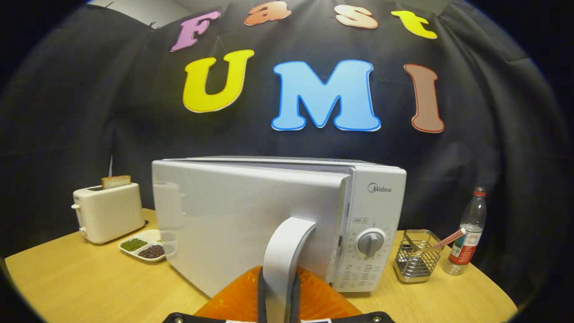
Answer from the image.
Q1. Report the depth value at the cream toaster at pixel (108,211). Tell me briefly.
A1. It's roughly 14.2 inches from the lens.

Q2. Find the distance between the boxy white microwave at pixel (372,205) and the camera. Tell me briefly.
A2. Maybe 9.6 inches.

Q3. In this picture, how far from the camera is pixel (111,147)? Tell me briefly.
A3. 28.9 inches or so.

